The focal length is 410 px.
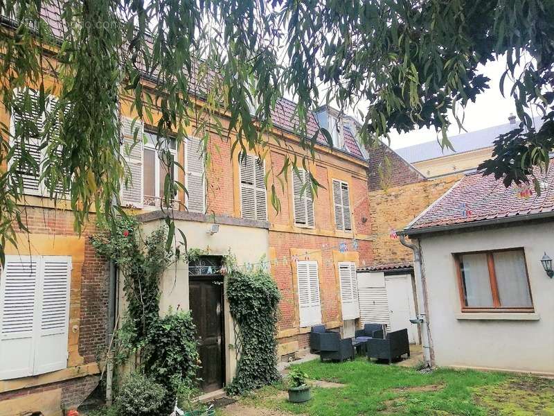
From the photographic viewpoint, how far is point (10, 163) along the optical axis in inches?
260

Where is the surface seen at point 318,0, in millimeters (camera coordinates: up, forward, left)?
(1496, 2959, -297)

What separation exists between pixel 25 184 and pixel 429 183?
1236 cm

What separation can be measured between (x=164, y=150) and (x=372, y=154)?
46.6 feet

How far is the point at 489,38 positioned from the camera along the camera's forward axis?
12.5ft

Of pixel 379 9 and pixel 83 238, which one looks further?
pixel 83 238

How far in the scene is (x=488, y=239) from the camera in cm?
876

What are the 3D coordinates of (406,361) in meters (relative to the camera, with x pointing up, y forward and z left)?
(-3.81, 10.20, -3.23)

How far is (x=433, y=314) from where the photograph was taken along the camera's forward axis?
929cm

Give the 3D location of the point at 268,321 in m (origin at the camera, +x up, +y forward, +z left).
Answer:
(-2.40, 8.68, 0.18)

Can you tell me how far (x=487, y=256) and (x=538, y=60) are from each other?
7.15 metres

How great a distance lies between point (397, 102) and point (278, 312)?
6.85 meters

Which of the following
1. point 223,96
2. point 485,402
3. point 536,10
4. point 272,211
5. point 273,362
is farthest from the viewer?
point 272,211

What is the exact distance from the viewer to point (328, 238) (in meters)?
13.2

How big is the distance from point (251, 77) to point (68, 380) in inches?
242

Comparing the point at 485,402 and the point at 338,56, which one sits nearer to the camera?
the point at 338,56

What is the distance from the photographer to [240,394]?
7.82 m

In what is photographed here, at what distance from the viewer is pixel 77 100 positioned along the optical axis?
2.85 m

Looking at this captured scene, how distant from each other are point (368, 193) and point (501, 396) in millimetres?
9518

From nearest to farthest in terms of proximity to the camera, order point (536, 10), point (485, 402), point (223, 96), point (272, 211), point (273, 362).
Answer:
point (536, 10) < point (223, 96) < point (485, 402) < point (273, 362) < point (272, 211)

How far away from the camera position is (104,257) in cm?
764

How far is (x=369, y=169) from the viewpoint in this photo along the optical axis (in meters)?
15.9

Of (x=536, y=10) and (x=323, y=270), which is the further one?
(x=323, y=270)
